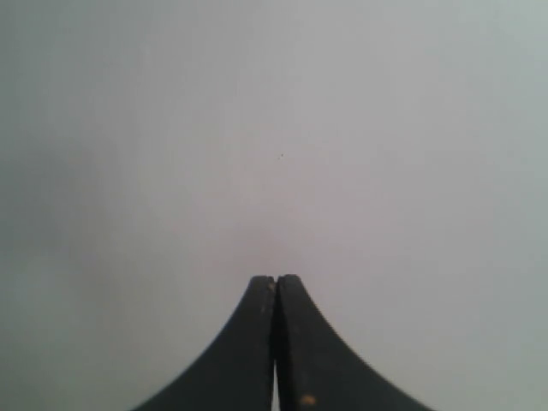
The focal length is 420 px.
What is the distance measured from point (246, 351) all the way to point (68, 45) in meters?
0.47

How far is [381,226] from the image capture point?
485mm

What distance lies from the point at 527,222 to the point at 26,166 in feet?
1.88

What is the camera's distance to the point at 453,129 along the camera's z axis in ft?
1.51

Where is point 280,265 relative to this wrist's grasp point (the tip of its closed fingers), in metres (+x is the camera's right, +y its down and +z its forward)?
(0.008, 0.059, 0.378)

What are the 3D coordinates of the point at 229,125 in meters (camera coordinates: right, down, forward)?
(-0.049, -0.069, 0.470)

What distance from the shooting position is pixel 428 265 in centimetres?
49.7

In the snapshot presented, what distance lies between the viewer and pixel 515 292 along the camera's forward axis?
1.640 feet

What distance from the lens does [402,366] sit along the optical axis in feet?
1.76

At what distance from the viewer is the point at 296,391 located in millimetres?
66

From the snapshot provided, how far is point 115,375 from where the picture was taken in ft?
1.75

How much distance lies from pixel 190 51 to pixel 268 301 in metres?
0.41

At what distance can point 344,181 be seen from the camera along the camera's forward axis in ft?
1.56

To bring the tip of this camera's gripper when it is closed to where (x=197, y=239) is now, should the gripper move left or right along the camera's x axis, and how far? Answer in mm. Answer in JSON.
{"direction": "left", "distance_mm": 90}

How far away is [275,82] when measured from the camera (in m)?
0.46

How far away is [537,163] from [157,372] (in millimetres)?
507

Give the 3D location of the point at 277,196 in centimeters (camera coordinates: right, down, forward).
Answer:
(0.6, 1.1, 48.2)

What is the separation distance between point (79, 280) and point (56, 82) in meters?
0.23

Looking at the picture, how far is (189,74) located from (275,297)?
401 millimetres

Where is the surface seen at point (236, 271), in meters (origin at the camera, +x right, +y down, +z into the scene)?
(-0.043, 0.101, 0.502)

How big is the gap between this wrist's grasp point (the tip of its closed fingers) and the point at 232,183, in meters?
0.37

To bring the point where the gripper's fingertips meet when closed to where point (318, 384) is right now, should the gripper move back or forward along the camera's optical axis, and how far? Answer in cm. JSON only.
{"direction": "back", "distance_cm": 5.3}
